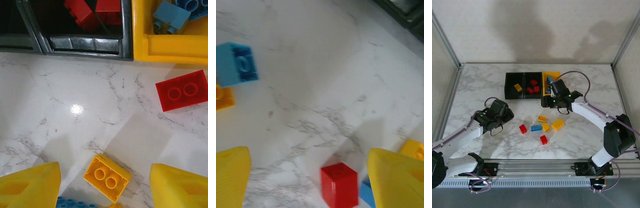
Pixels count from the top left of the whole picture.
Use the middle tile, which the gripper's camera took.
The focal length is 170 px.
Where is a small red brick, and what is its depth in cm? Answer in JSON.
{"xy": [339, 184], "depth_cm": 17.5}
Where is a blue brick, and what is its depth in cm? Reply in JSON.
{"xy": [234, 64], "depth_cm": 12.8}
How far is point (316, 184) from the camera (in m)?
0.201
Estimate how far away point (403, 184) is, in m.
0.060
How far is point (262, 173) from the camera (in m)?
0.177
